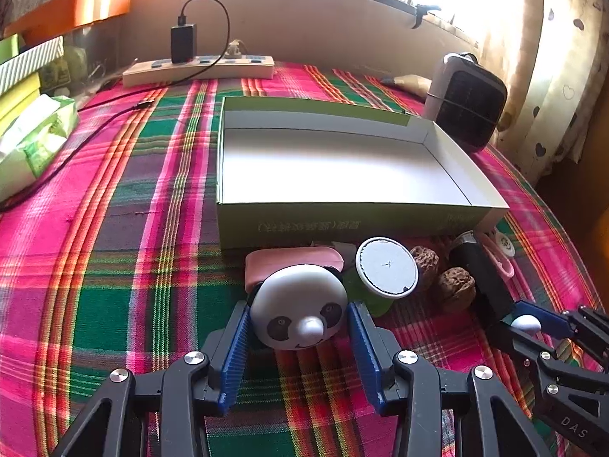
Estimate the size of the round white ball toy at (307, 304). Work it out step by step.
Real size ≈ 4.3 cm
Endpoints: (250, 319), (346, 294)
Apparent size = √((346 - 250)² + (319 - 294)²) = 99 px
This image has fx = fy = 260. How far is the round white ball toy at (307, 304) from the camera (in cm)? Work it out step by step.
Distance = focal length × real size / apparent size = 260 × 4.3 / 99 = 11.3 cm
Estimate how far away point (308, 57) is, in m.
0.496
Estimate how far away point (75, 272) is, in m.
0.117
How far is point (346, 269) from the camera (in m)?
0.146
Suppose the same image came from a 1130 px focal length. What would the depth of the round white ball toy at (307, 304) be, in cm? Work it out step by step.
Distance = focal length × real size / apparent size = 1130 × 4.3 / 99 = 49.1 cm
